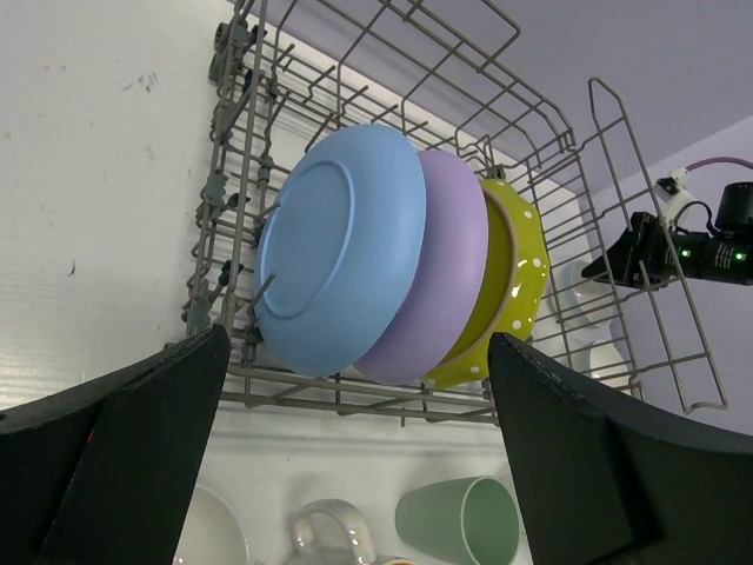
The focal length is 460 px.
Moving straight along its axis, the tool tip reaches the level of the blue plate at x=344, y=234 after 13.3 cm.
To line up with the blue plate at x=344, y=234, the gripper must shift left.
